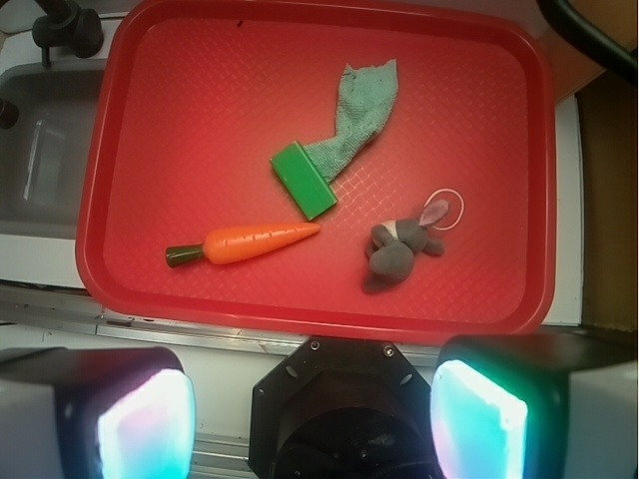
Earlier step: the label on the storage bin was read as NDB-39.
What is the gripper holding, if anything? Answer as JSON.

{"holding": null}

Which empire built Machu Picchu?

The Inca Empire

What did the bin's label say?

The bin's label said NDB-39.

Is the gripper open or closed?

It's open

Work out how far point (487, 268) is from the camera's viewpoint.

Approximately 28.3 cm

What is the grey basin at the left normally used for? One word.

Washing

